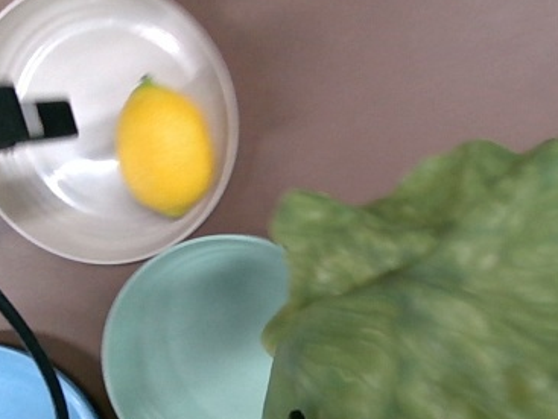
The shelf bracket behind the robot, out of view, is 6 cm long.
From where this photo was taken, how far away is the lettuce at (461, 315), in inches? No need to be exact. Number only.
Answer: 6
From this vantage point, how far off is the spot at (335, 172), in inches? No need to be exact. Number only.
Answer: 17
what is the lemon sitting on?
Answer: It's on the pale grey-white dish.
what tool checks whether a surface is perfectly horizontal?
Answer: a spirit level
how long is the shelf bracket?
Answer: 6 cm
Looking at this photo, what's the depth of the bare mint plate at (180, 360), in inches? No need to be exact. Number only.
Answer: 18
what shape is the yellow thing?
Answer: It's a rounded oval, like an egg.
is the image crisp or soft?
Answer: soft, a bit blurry
